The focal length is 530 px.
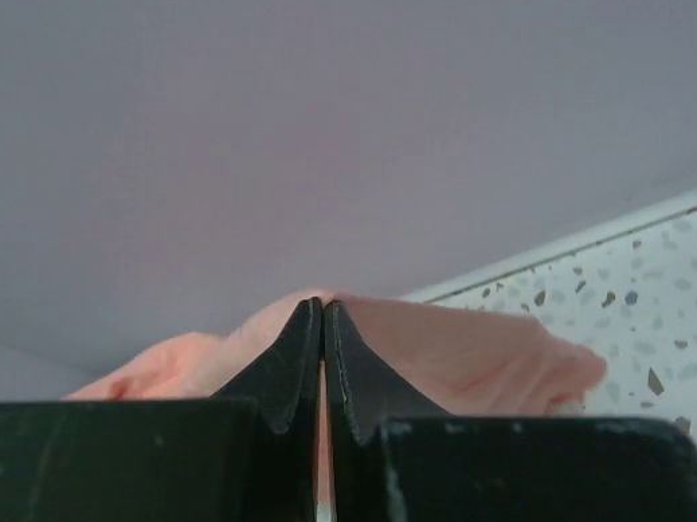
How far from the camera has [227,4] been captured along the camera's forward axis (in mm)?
379

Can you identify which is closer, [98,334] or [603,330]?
[603,330]

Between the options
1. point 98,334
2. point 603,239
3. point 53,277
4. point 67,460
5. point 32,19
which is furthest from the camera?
point 98,334

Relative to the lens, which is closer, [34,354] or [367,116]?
[367,116]

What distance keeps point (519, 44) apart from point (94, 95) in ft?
1.17

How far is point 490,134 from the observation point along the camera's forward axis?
507mm

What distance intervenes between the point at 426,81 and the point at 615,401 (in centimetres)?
36.8

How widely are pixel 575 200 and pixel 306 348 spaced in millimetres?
564

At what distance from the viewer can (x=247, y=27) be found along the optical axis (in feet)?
1.30

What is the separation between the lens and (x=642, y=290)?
570mm

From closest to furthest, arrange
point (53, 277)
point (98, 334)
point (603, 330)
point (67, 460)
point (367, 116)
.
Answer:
point (67, 460) → point (367, 116) → point (603, 330) → point (53, 277) → point (98, 334)

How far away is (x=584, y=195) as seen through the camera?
0.59 meters

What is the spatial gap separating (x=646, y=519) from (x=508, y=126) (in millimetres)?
508

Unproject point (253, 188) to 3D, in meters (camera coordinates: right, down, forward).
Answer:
(-0.101, -0.076, 0.552)

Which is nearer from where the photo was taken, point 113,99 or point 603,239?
point 113,99

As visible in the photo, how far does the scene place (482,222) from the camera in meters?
0.62

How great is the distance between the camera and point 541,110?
48.4 centimetres

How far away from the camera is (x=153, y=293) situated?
0.72 meters

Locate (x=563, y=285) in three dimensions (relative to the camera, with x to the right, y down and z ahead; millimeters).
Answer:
(248, 28, 621)

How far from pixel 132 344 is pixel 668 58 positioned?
0.81m

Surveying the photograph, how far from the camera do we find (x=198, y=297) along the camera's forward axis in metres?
0.74

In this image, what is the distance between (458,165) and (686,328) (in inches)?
10.87

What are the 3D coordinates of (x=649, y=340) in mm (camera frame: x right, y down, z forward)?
(305, 80, 545)
